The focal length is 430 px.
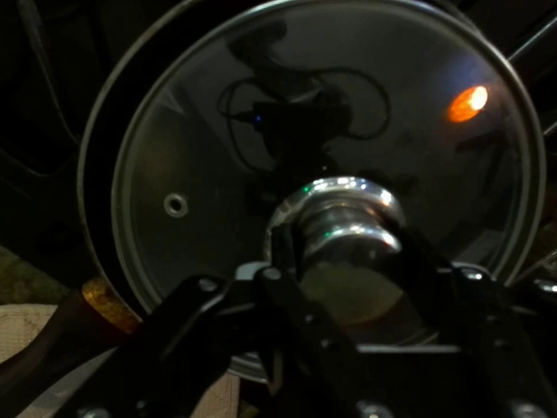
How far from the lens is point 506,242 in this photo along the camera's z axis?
0.204 m

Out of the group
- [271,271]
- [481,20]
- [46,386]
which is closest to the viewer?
[271,271]

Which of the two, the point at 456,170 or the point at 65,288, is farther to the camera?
the point at 65,288

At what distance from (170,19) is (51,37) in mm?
121

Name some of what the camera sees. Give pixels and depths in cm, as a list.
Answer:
- pan (97, 173): 17.7 cm
- orange glint (467, 104): 18.0 cm

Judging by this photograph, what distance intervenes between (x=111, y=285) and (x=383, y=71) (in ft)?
0.503

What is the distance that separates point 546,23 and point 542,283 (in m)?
0.161

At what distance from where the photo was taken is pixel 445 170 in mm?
192

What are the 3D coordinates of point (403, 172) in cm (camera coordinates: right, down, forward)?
(5.6, -1.6, 19.2)

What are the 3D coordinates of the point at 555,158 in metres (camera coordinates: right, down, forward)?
(0.205, -0.037, 0.322)

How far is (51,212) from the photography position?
0.822 ft

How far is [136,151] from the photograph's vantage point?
0.574ft

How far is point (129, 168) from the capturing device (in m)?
0.178

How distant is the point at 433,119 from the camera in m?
0.182

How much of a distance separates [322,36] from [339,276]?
0.301 feet

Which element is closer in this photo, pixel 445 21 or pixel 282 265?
pixel 282 265

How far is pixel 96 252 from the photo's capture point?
0.190 m

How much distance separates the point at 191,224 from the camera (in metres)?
0.194
